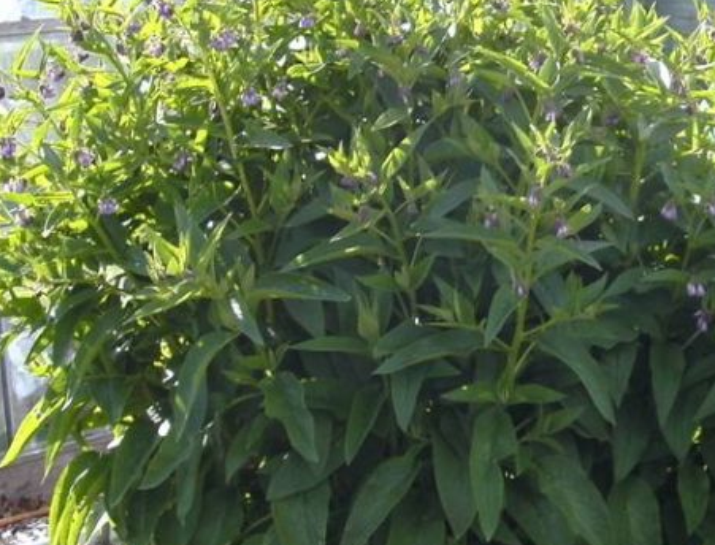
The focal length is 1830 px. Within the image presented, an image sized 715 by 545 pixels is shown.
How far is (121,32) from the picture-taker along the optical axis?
4.52 m

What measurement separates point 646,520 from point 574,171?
91 centimetres

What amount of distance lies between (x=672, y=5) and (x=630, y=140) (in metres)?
23.2

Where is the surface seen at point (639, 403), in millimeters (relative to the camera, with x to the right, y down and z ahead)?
(699, 325, 4494)

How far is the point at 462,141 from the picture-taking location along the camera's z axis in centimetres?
436

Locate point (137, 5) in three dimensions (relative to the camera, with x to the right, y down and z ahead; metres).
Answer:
(-0.54, -0.65, 4.51)

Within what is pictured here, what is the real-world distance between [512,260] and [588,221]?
0.20 metres

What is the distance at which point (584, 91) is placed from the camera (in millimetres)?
4425

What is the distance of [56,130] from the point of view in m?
4.61

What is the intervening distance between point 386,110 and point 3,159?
95 centimetres

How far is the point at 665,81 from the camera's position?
4.64m

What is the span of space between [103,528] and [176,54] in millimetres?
2028

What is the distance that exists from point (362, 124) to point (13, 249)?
3.01 ft

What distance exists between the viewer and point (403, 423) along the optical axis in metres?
4.03

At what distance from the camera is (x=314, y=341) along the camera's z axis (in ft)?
13.6

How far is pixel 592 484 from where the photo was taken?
432 cm

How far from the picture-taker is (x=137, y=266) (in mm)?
4309

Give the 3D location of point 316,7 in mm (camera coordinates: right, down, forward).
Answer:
(-100, -650, 4479)
